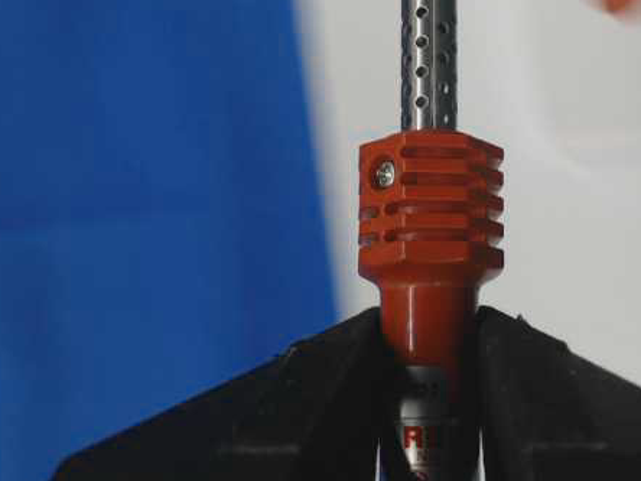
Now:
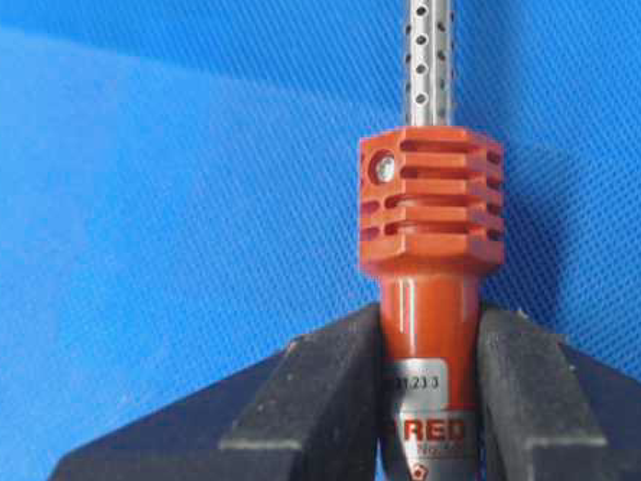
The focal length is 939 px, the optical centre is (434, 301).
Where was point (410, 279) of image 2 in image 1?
moved
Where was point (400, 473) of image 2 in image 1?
moved
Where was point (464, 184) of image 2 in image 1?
moved
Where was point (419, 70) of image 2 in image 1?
moved
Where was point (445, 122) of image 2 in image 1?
moved
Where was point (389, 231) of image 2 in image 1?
moved
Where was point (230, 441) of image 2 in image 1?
on the gripper
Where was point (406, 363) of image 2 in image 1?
moved
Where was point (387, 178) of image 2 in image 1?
moved
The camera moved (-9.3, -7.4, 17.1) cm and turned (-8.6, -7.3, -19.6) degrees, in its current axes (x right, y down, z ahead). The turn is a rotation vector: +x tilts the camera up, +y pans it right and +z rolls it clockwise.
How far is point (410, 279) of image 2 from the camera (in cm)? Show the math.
Same point in image 1: it moved, so can't triangulate
Depth ≈ 14.7 cm
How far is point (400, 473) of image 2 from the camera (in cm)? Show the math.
Same point in image 1: it moved, so can't triangulate
Depth ≈ 14.4 cm
